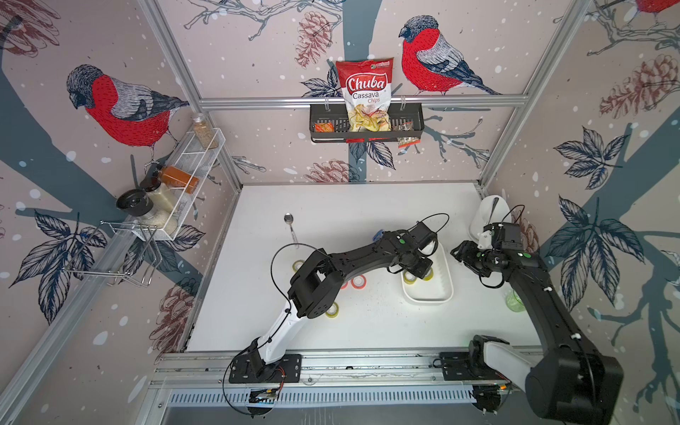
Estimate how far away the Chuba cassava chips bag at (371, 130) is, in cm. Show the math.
Real span: about 14.1 cm
Edges: (351, 131), (391, 130)
Apparent span = sqrt((391 - 351)^2 + (131 - 130)^2) = 40 px
Focal length: about 260 px
Depth = focal length * real span / apparent span = 260 * 14.1 / 40 = 91.7 cm
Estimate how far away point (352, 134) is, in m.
0.898
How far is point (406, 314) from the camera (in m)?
0.848
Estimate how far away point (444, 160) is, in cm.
121.0
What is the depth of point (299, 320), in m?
0.555
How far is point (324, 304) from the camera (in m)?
0.529
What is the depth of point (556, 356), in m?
0.394
